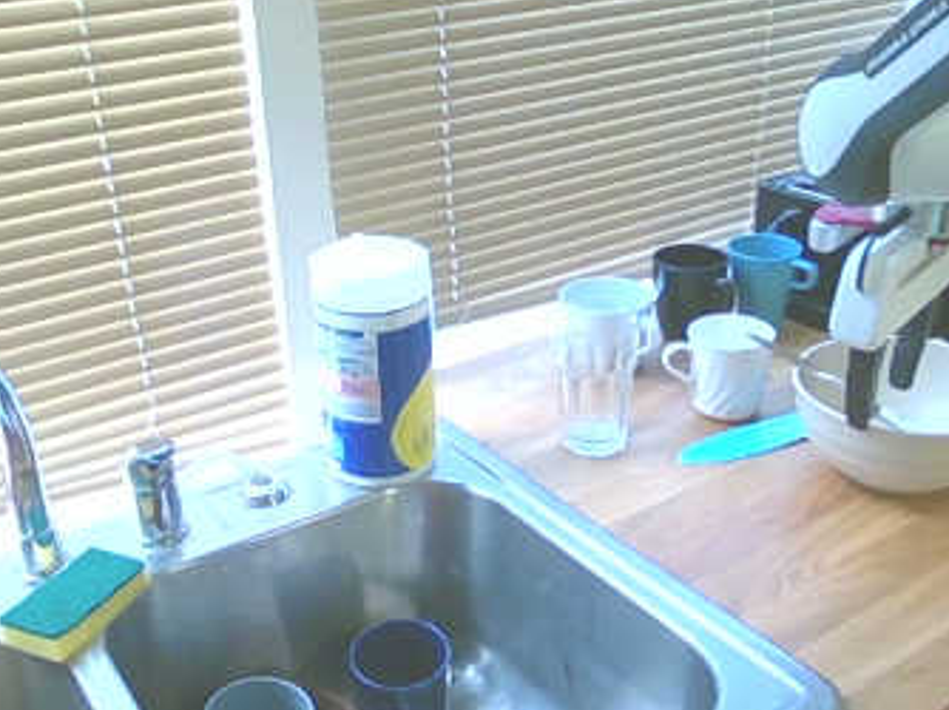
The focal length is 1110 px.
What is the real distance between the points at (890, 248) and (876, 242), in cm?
2.4
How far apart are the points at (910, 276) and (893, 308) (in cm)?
3.4
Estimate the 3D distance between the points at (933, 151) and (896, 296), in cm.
16.6
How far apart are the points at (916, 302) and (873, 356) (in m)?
0.056
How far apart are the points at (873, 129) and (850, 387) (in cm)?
29.0
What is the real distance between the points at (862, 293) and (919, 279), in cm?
8.1
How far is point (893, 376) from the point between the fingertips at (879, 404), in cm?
4.1
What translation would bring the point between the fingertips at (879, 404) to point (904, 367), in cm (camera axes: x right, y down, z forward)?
2.8, -3.1, 1.4
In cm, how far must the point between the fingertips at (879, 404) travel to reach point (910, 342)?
5.9
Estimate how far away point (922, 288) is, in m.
0.859
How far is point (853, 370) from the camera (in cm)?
87.1
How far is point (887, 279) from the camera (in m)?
0.795
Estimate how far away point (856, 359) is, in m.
0.863
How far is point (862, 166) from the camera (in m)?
0.682
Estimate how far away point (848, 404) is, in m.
0.893
